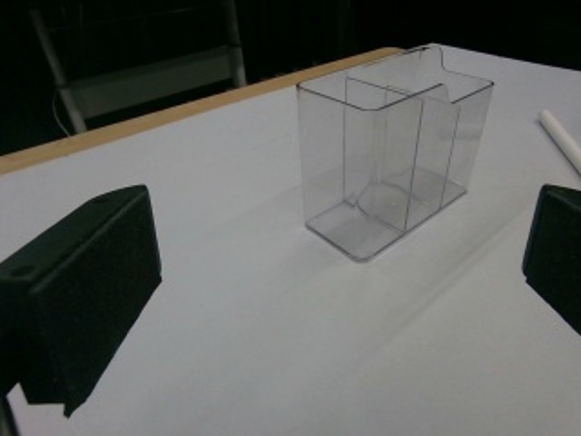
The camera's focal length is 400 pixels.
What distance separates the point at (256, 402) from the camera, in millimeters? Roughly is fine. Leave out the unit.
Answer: 184
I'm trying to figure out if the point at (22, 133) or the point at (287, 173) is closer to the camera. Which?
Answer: point at (287, 173)
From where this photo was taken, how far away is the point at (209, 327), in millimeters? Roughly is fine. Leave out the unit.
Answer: 222
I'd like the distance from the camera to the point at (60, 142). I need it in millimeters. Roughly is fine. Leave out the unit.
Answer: 475
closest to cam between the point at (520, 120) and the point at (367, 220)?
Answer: point at (367, 220)
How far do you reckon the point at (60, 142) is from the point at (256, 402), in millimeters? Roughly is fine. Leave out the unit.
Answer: 423
